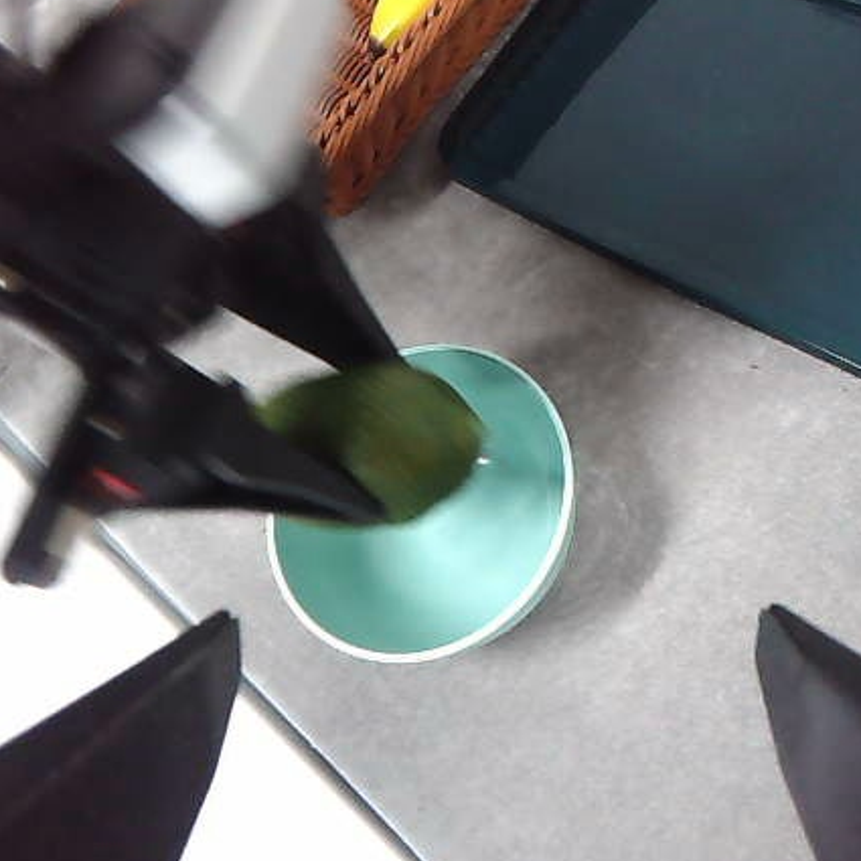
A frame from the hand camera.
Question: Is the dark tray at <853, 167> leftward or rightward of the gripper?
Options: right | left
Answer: right

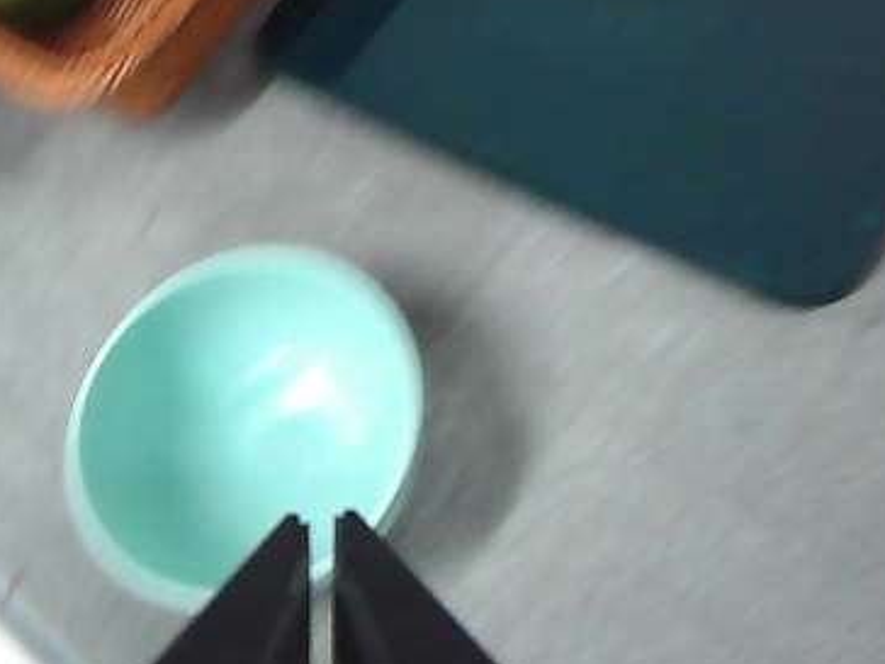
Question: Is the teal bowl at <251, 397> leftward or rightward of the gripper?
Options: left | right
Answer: left

